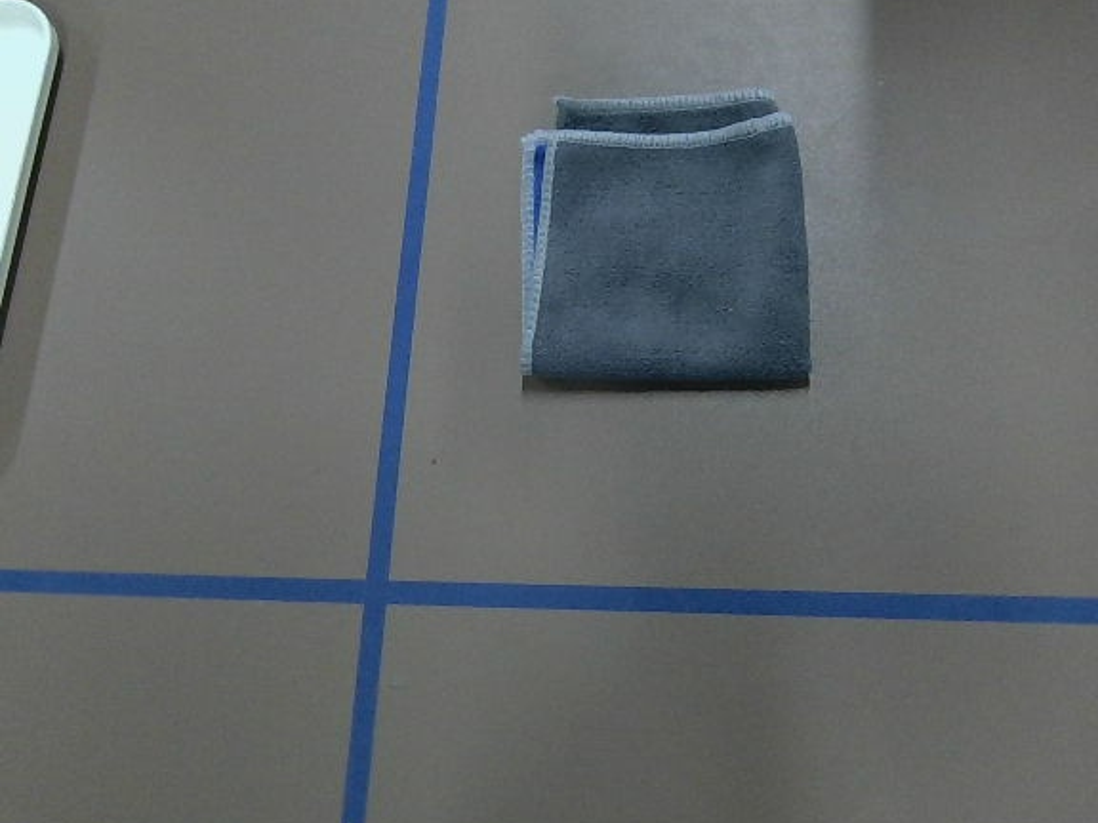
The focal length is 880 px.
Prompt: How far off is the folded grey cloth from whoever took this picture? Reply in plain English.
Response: It's about 38.9 cm away.

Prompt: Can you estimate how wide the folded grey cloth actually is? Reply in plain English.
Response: Around 12.6 cm across.

